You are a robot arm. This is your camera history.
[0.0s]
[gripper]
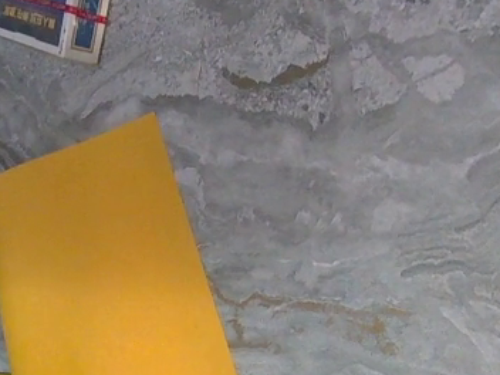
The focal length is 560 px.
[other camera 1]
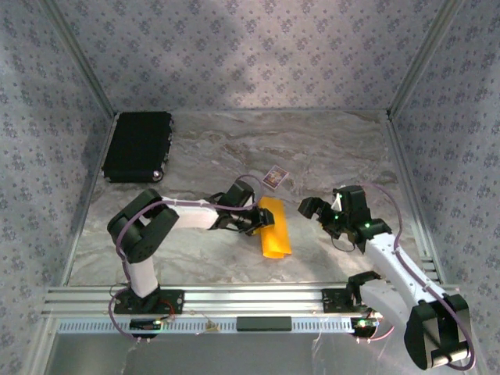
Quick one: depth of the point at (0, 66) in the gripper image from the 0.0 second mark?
28.3 cm
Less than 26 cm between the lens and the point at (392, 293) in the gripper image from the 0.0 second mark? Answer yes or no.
Yes
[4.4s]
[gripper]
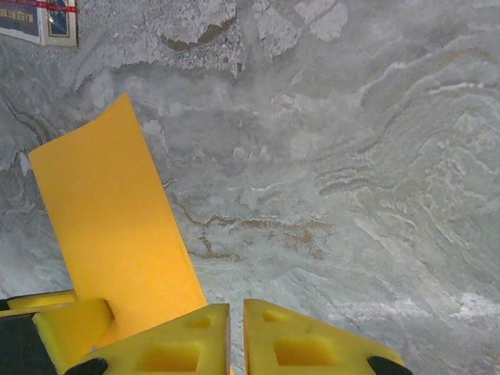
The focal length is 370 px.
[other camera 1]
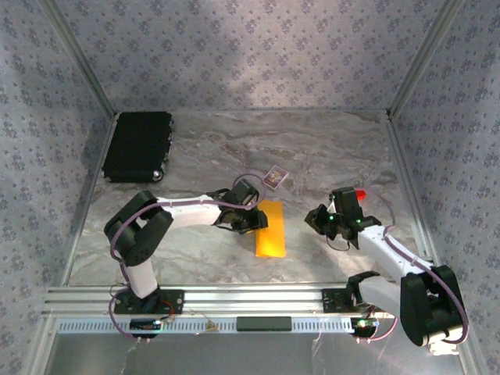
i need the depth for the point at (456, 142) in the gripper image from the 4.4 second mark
9.4 cm
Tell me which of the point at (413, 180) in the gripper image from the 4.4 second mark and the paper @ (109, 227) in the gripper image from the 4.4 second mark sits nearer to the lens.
The point at (413, 180) in the gripper image from the 4.4 second mark
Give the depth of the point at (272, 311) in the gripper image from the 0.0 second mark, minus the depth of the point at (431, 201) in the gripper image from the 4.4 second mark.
8.2 cm
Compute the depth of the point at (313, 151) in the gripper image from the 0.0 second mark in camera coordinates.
17.5 cm
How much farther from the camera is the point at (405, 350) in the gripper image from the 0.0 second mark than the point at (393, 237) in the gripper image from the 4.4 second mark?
4.6 cm
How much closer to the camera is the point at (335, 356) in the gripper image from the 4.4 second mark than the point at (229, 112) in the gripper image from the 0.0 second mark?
12.4 cm
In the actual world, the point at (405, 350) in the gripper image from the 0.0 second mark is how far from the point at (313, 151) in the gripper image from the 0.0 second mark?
6.5 cm
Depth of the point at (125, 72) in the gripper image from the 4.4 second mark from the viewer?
16.9 cm
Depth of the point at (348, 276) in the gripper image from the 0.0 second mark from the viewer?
16.7 cm
